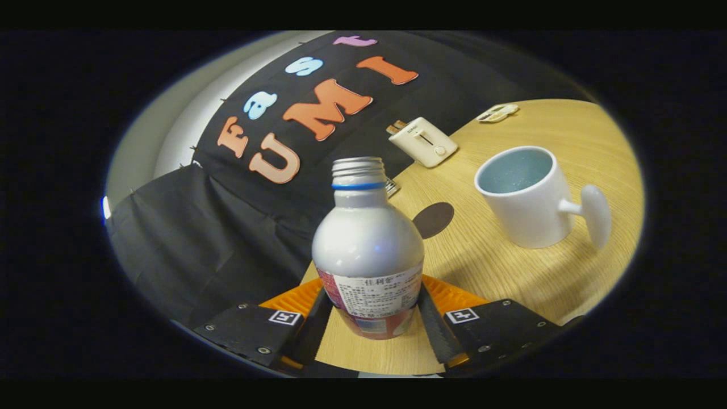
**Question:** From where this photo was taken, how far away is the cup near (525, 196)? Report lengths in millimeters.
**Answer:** 98 millimeters.

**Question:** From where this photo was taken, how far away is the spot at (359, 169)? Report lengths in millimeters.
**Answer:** 90 millimeters.

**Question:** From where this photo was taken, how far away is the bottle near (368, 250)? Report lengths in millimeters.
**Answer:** 83 millimeters.

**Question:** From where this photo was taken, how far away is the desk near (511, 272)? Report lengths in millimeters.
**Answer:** 137 millimeters.

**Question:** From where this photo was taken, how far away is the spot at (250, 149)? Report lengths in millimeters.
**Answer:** 848 millimeters.

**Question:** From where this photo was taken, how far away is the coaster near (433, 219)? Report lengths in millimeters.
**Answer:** 332 millimeters.

